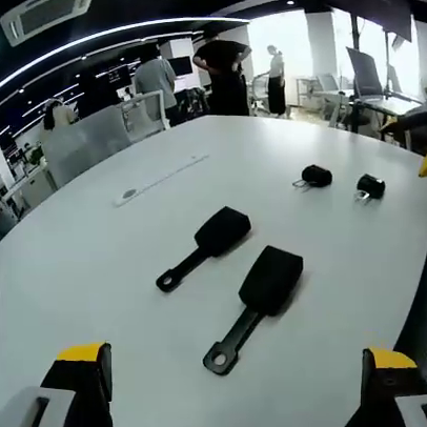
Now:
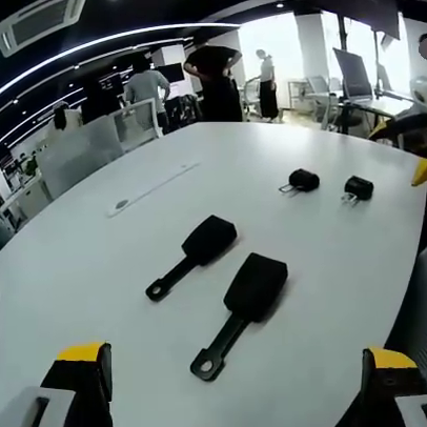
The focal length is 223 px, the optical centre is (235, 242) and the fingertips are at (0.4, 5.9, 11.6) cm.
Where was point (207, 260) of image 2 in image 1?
[220, 251]
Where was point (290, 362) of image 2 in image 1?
[305, 357]
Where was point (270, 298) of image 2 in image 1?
[285, 292]
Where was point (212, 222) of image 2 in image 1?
[226, 213]
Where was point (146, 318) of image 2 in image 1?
[156, 309]
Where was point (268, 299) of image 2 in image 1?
[283, 293]
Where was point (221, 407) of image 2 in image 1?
[231, 404]
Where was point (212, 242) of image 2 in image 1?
[226, 233]
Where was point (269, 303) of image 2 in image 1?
[285, 297]
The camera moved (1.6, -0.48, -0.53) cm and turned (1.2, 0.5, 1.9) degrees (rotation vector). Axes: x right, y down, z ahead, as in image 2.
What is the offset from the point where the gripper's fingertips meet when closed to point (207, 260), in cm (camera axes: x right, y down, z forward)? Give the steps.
In image 1: (220, 251)
Lens distortion: small
With the camera's turn undone = (220, 251) rotated by (-1.2, -0.5, -1.9) degrees = (218, 256)
Parallax in x = 218 - 207 = 11 px
Pixels from centre = 218 - 235 = -17 px
Depth = (focal length * move right - pixels from centre * move ahead) / parallax = (223 * 1.6 - (-17) * (-0.53)) / 11 = (356.8 - 9.01) / 11 = 347.79 / 11 = 31.6 cm
Right of the camera = (x - centre x) * depth / focal length = (207 - 235) * 31.6 / 223 = -4.0 cm
Down from the camera = (y - centre y) * depth / focal length = (260 - 242) * 31.6 / 223 = 2.6 cm
Offset = (right, down, depth) - fingertips = (-4.0, 2.6, 31.6) - (0.4, 5.9, 11.6) = (-4.4, -3.3, 20.0) cm
Between the fingers? no
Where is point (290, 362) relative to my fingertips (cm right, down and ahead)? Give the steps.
In image 1: (305, 357)
Lens distortion: too large to triangulate
Depth by eye: about 19.6 cm
Right of the camera: about 5.5 cm
Down from the camera: about 12.0 cm
Offset = (right, down, depth) - fingertips = (5.5, 12.0, 19.6) - (0.4, 5.9, 11.6) = (5.1, 6.1, 8.0) cm
Between the fingers? no
